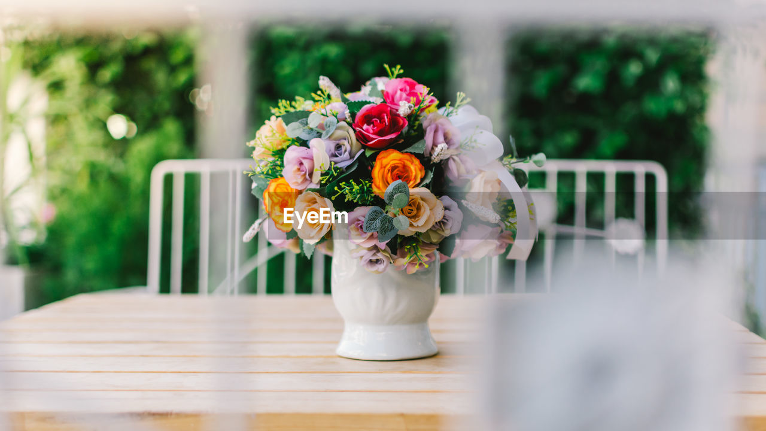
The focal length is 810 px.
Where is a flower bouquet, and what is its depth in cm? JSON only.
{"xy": [388, 201], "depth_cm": 79.1}
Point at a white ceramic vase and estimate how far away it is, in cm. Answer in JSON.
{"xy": [382, 307], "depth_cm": 87.9}
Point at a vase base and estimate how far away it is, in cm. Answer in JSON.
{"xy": [387, 342], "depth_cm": 89.3}
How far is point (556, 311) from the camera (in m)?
0.547
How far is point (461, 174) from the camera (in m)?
0.834
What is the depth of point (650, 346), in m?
0.541
